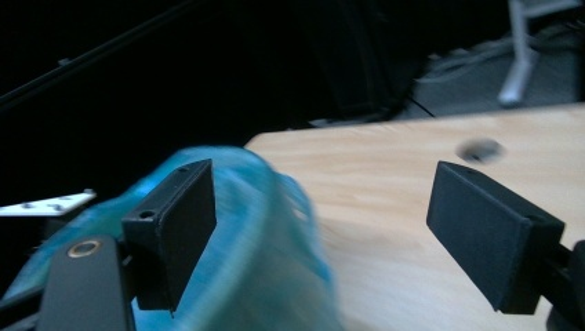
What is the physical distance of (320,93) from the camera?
5.580 feet

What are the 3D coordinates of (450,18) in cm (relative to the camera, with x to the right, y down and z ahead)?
(98.9, -91.6, 185.8)

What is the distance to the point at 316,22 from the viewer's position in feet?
4.701

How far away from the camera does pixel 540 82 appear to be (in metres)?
1.386

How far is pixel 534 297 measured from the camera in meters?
0.068

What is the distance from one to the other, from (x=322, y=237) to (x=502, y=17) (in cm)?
203.0

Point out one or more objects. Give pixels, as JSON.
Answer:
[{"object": "blue bag", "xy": [255, 233]}]

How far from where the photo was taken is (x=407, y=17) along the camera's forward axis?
1775 mm

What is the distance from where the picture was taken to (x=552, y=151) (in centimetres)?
33.7

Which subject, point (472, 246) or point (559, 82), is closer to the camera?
point (472, 246)

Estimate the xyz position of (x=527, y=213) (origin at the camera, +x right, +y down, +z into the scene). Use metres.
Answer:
(0.052, 0.011, 0.066)

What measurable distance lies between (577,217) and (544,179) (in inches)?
2.12

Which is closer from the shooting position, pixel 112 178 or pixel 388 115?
pixel 112 178

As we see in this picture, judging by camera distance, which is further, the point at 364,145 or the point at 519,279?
the point at 364,145

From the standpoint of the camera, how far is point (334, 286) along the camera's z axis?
33.7 centimetres

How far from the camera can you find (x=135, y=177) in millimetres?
1186

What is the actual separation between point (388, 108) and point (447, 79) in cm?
43.1

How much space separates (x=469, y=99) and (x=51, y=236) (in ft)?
5.651
